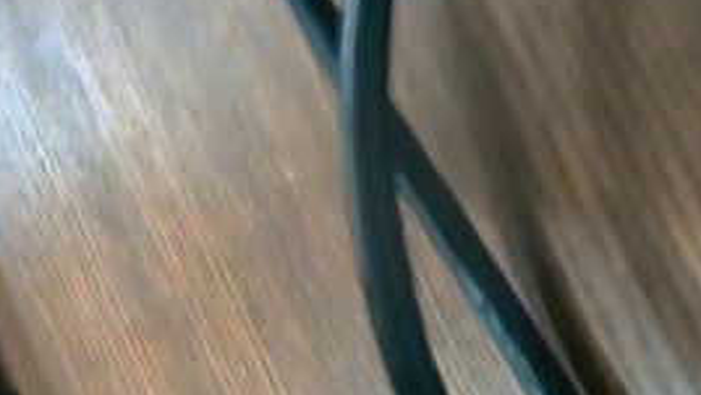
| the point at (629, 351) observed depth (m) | 0.105 |
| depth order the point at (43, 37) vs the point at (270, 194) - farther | point at (43, 37) |
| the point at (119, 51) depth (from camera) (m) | 0.157 |
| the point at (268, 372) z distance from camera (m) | 0.147 |
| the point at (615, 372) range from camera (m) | 0.106 |
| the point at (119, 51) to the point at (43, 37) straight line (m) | 0.022 |
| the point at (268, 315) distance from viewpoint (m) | 0.144 |
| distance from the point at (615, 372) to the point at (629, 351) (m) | 0.004 |
